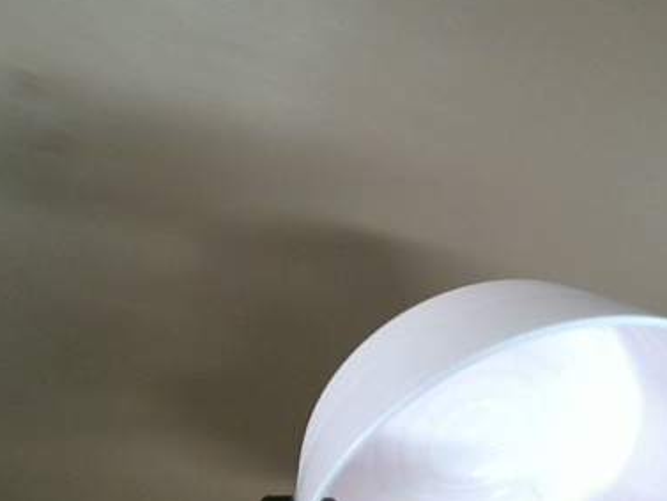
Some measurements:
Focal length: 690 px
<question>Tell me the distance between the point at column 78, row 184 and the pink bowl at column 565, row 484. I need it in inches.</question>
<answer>7.9</answer>
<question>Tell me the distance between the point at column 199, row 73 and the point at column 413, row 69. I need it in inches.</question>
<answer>3.4</answer>
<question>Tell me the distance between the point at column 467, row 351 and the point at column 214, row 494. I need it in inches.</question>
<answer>8.9</answer>
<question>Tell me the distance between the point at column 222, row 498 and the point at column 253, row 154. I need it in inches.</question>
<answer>6.2</answer>
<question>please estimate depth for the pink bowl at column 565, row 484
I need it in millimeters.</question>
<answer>187</answer>
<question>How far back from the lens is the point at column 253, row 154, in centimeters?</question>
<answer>27.6</answer>
